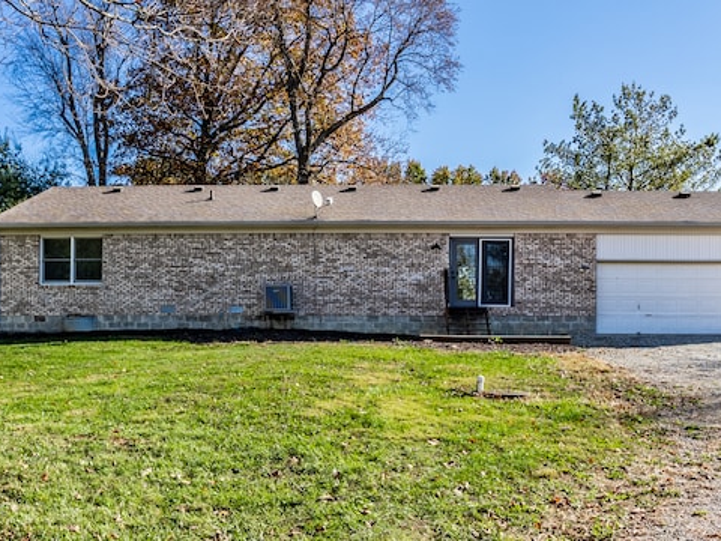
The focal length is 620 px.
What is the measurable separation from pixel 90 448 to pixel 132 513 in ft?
4.60

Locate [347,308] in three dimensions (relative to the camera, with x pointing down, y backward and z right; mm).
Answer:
(906, -14637, -296)

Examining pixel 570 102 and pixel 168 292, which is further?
pixel 570 102

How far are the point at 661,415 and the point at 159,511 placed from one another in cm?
550

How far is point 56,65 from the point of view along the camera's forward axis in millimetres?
18218

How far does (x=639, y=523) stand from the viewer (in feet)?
13.5

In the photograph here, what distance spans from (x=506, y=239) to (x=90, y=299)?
10081 millimetres

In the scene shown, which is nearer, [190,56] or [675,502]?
[675,502]

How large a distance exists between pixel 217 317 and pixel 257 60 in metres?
12.0

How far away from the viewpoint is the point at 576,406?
712 centimetres

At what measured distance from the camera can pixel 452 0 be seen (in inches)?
940

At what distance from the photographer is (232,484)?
15.7 feet

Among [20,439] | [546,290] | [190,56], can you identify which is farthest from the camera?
[546,290]

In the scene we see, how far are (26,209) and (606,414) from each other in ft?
48.6

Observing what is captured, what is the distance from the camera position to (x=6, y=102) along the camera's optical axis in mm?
22771

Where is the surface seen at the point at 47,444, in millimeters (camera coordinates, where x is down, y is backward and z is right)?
(1549, -5637, -2791)

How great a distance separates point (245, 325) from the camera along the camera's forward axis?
1480 cm

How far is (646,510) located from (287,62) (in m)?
22.1

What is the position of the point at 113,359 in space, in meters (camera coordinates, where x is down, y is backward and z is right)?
(1.49, -10.50, -4.12)

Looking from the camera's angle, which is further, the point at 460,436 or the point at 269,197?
the point at 269,197

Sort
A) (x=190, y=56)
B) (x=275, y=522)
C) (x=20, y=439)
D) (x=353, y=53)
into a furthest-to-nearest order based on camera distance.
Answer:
(x=353, y=53), (x=190, y=56), (x=20, y=439), (x=275, y=522)

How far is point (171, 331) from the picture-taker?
1461 centimetres

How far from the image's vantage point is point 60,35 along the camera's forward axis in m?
6.07
